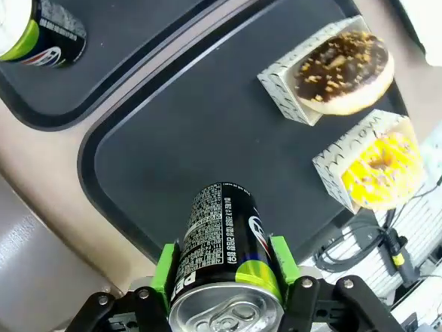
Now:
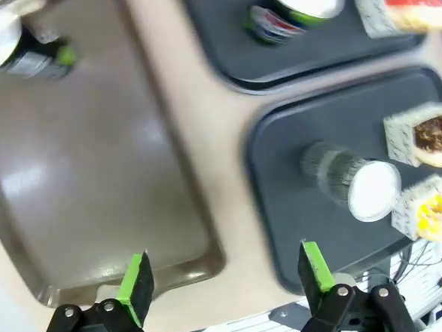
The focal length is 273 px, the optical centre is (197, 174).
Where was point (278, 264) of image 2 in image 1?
hidden
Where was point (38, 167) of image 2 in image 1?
out of view
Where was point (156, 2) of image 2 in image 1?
out of view
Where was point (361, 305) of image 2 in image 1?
on the gripper
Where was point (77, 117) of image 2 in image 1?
out of view
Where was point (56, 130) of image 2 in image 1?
out of view
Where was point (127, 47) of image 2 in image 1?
out of view
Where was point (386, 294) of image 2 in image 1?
on the gripper
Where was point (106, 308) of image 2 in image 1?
on the gripper
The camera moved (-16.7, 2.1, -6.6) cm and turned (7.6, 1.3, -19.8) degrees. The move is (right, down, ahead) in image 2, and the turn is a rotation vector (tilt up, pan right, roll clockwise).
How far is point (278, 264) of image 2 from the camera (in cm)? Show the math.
In image 1: hidden, so can't triangulate
Depth by eye ≈ 35.2 cm
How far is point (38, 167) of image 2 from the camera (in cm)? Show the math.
In image 1: out of view, so can't triangulate
Depth by eye ≈ 27.3 cm
